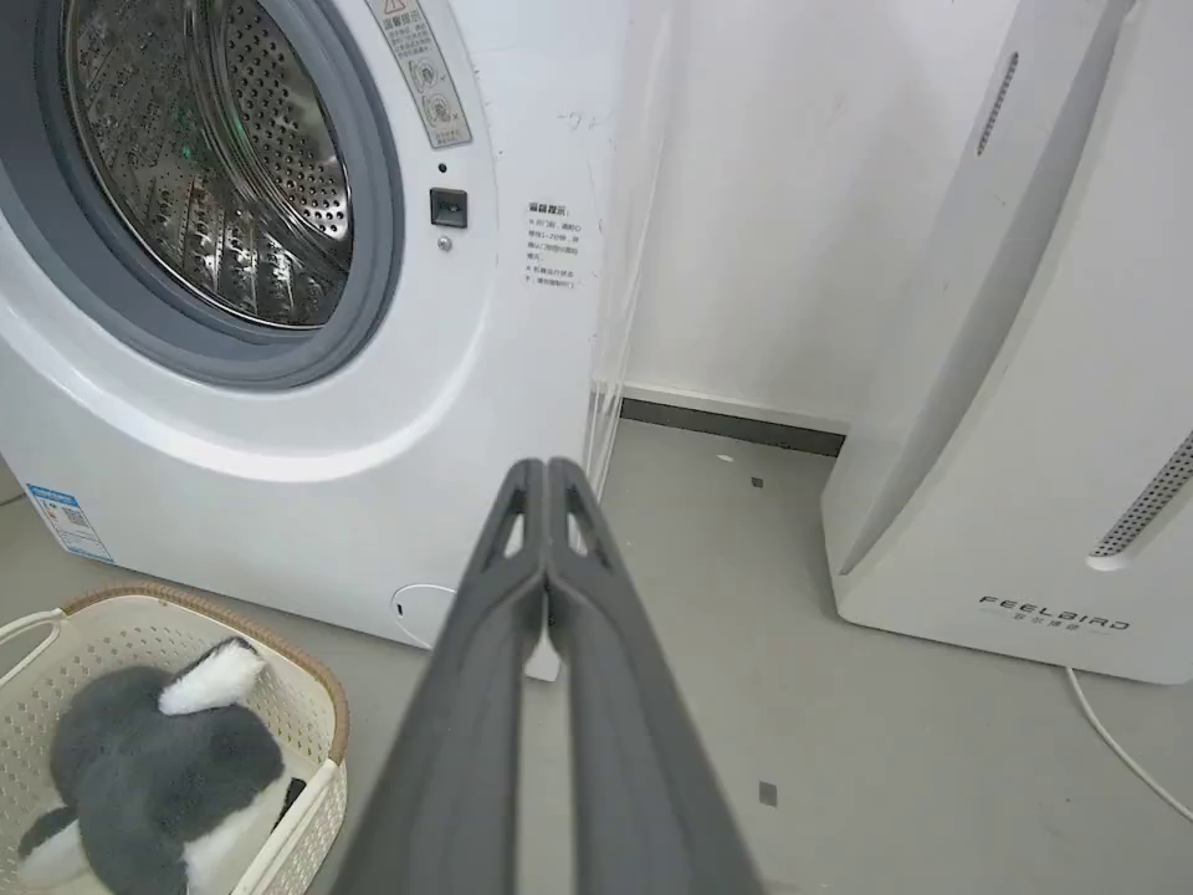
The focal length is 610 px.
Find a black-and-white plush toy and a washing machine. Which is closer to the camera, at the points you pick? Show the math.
Black-and-white plush toy: pixel (164, 750), depth ≈ 46.0 cm
Washing machine: pixel (174, 184), depth ≈ 59.3 cm
Comparison: 46.0 < 59.3
Closer to the camera: black-and-white plush toy
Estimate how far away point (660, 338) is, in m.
0.94
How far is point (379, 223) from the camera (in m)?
0.38
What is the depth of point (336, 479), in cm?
51.0
